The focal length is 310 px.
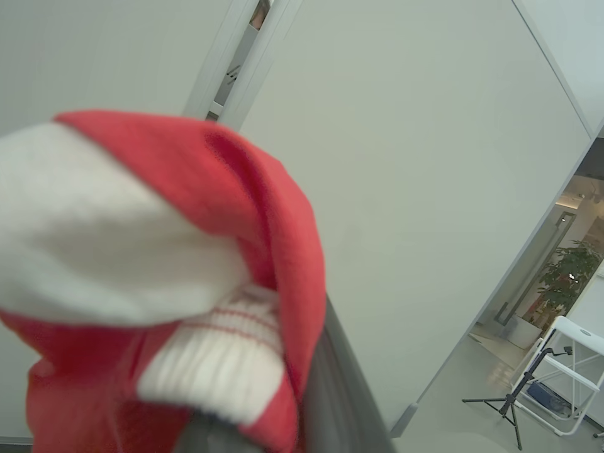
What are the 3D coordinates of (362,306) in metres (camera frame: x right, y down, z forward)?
(0.147, 0.196, 0.750)

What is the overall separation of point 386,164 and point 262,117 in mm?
271

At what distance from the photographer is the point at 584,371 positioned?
2138 millimetres

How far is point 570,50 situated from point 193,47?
801 mm

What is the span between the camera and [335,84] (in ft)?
1.751

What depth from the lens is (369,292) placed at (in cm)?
74.1

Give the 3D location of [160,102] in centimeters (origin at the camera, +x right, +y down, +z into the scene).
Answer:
(-20.5, -18.0, 44.2)

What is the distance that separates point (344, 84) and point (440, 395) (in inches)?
72.10

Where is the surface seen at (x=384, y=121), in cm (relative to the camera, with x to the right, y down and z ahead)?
(15.2, -19.4, 59.9)

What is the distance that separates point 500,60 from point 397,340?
685 millimetres

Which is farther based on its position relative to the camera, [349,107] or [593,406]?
[593,406]

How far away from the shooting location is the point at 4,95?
359 millimetres

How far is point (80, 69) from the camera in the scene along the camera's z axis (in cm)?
38.8

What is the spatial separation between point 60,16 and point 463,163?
0.755 meters

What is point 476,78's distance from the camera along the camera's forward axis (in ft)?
2.121

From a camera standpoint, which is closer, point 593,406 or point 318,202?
point 318,202

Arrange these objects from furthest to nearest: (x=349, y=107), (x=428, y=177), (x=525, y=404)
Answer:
(x=525, y=404) → (x=428, y=177) → (x=349, y=107)

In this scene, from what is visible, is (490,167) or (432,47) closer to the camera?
(432,47)

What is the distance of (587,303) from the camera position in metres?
2.535

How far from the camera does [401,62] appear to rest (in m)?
0.569

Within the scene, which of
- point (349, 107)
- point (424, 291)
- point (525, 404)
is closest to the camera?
point (349, 107)

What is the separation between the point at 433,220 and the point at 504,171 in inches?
8.69

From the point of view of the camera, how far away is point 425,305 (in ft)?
2.764
